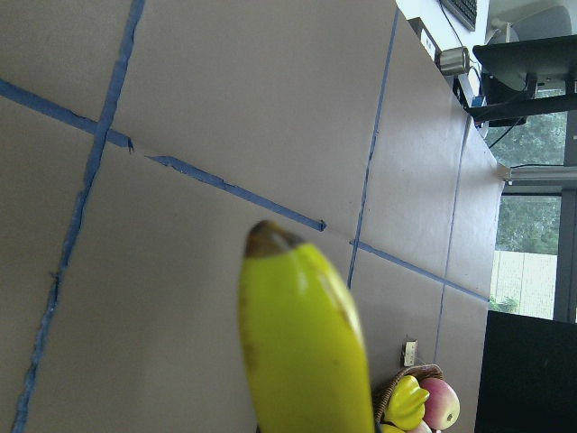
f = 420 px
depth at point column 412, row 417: 24.9 inches
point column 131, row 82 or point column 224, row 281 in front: point column 131, row 82
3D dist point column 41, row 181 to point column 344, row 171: 15.3 inches
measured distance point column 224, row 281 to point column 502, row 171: 44.7 inches
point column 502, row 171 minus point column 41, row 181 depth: 39.1 inches
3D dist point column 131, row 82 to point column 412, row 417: 23.4 inches
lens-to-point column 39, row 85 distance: 11.0 inches
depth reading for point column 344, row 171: 23.0 inches
